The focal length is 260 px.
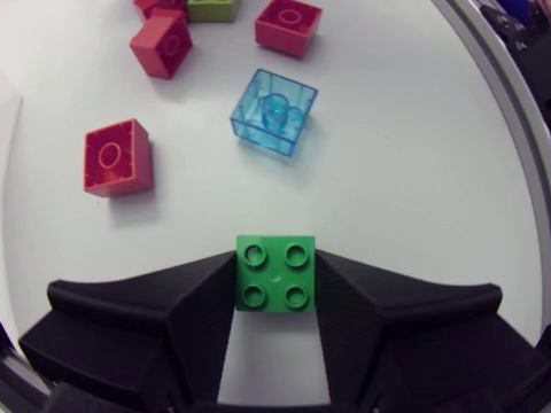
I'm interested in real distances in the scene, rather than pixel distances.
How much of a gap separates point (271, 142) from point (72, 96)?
15.1cm

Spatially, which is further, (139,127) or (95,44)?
(95,44)

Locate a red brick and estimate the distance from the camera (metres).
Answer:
(115, 157), 0.114 metres

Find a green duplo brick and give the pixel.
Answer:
(276,273)

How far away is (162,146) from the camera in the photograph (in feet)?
0.424

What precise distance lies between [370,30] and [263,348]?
21.5 centimetres

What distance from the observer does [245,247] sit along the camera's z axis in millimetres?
100

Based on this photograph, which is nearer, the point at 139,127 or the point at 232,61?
the point at 139,127

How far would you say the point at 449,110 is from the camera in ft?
0.466

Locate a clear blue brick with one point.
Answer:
[274,110]

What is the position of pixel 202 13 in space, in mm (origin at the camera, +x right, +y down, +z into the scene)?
(-49, -127, 133)

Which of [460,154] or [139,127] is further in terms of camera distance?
[460,154]

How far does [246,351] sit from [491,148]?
210 millimetres

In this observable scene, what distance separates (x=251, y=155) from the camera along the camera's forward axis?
5.13 inches

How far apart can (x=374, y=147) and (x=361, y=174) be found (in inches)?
0.75

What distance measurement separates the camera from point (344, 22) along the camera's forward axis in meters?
0.149

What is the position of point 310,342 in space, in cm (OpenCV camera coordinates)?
(1.7, 6.9, 11.7)

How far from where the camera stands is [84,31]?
5.59 inches

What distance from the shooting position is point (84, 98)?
0.433 feet

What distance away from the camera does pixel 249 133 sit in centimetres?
11.7
